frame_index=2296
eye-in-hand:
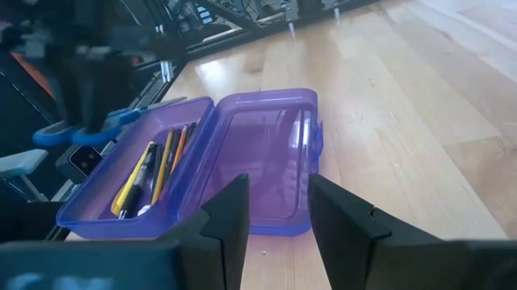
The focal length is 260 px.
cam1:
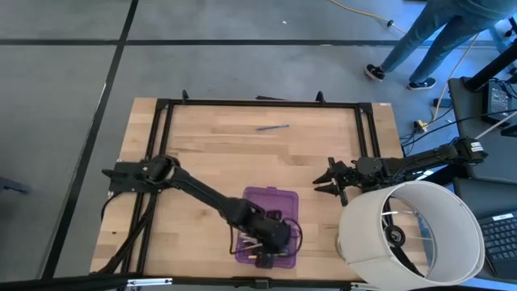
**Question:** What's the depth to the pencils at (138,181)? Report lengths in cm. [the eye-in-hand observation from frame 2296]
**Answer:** Around 32.3 cm.

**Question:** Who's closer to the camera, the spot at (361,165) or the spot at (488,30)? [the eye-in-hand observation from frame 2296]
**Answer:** The spot at (361,165).

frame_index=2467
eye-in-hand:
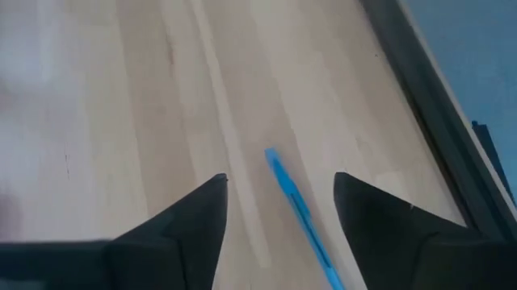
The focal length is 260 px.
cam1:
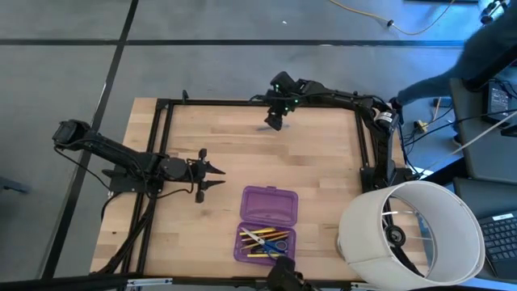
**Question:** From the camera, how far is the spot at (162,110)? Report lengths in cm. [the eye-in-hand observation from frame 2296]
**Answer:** Around 41.7 cm.

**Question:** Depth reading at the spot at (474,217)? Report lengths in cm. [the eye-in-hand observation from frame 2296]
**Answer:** Around 17.4 cm.

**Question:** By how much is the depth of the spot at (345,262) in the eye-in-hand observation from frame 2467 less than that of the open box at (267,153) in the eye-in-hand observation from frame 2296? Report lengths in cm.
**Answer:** 10.2 cm.

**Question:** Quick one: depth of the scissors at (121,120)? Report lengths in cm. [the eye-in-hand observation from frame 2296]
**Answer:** Around 26.8 cm.

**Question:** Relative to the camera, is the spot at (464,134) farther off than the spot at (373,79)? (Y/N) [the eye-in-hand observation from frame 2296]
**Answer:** N.

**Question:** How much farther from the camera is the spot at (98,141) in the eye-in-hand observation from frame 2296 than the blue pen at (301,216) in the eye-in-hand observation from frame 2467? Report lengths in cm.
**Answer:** 4.5 cm.

